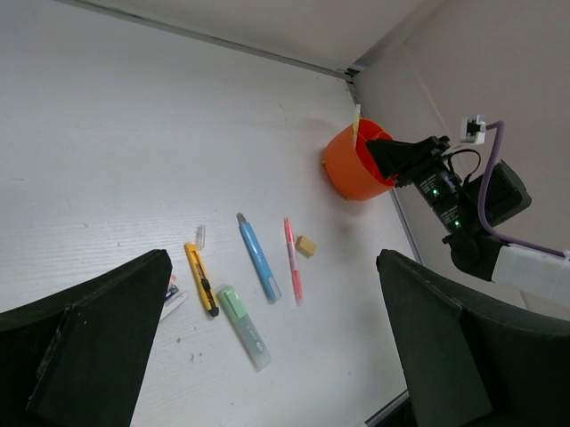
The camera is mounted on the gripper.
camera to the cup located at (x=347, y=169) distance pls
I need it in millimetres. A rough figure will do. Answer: About 642 millimeters.
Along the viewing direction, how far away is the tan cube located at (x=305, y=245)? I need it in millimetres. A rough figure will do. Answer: About 582 millimeters.
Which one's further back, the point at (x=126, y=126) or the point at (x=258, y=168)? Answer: The point at (x=258, y=168).
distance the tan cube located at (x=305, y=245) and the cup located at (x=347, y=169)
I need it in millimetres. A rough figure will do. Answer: About 169 millimeters.
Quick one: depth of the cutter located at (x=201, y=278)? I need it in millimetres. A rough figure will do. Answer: About 454 millimeters.
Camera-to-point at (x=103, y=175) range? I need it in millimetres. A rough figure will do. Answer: About 431 millimeters.
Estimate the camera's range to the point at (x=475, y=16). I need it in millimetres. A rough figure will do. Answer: About 730 millimeters.
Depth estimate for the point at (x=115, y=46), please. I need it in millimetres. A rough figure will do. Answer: About 509 millimeters.
